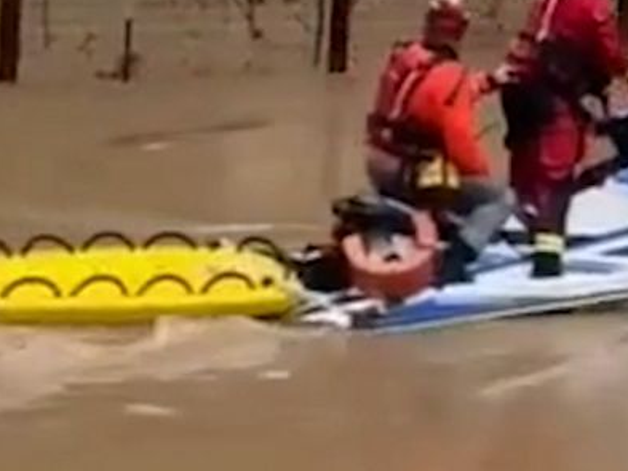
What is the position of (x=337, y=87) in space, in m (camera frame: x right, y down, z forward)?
(0.15, -0.90, 19.08)

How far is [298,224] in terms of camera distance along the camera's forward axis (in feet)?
48.6

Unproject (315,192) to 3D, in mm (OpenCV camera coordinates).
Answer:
(8, -216, 15741)

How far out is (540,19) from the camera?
41.5 feet

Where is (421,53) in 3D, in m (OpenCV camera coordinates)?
(0.41, -0.70, 12.10)

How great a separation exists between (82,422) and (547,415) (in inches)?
66.5

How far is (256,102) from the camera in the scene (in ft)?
60.2

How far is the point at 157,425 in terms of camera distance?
1075 cm

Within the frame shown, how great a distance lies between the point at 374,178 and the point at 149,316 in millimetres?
1162

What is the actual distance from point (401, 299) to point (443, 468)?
1.84 meters

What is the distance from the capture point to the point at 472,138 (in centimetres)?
1218

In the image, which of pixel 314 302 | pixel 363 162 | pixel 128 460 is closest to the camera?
pixel 128 460

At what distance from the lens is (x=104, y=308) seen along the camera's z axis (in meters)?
11.9

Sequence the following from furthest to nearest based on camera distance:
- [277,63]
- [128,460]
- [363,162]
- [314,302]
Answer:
[277,63] → [363,162] → [314,302] → [128,460]

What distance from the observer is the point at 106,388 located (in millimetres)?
11160

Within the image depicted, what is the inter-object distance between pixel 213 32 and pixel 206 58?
106 cm

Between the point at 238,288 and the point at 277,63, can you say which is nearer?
the point at 238,288

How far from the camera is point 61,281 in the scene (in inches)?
469

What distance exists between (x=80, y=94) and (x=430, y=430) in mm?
7689

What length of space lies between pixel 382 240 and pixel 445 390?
1.04 metres

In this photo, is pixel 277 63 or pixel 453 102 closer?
pixel 453 102

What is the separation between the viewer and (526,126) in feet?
41.8

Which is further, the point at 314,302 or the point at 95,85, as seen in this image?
the point at 95,85
